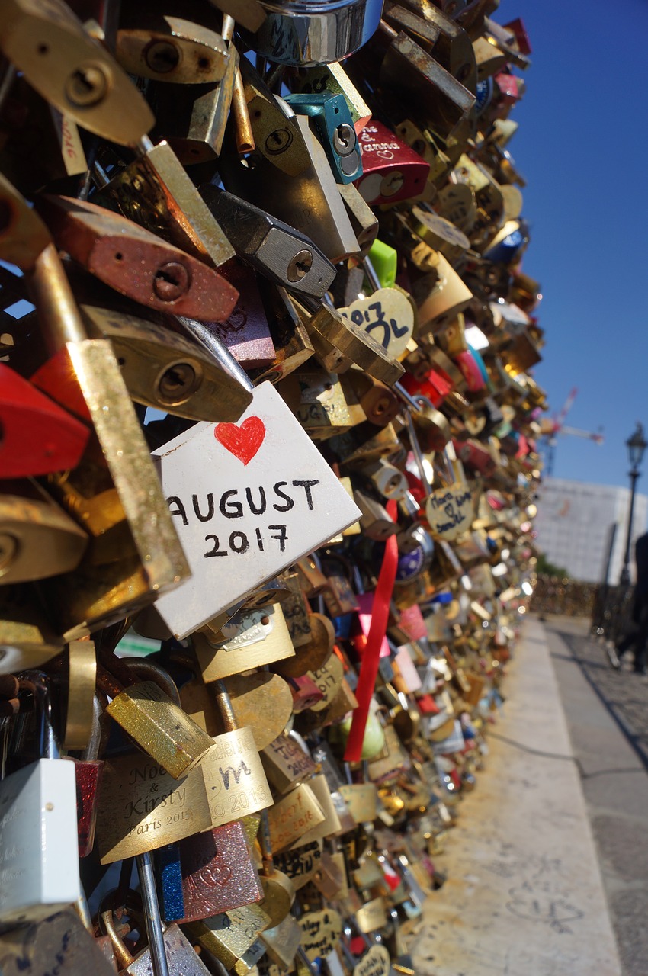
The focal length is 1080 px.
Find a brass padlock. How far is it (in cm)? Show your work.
Position in the image: (139, 253)
Endpoints: (38, 206), (229, 311)
Apparent size = √((229 - 38)² + (311 - 206)²) = 218 px
True size ≈ 5.2 cm
Distance from the camera = focal length · true size / apparent size = 1080 · 5.2 / 218 = 25.8 cm
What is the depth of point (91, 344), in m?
0.25
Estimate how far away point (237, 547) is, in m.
0.32
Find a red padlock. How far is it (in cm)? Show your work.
Position in the image: (389, 167)
Endpoints: (367, 125), (405, 199)
Apparent size = √((405 - 367)² + (199 - 125)²) = 83 px
True size ≈ 3.2 cm
Distance from the camera = focal length · true size / apparent size = 1080 · 3.2 / 83 = 41.6 cm
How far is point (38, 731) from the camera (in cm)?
28.6
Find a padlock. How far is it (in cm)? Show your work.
Position in the image: (246, 505)
Endpoints: (180, 637), (291, 414)
Apparent size = √((291 - 180)² + (637 - 414)²) = 249 px
True size ≈ 7.5 cm
Distance from the camera = focal length · true size / apparent size = 1080 · 7.5 / 249 = 32.5 cm
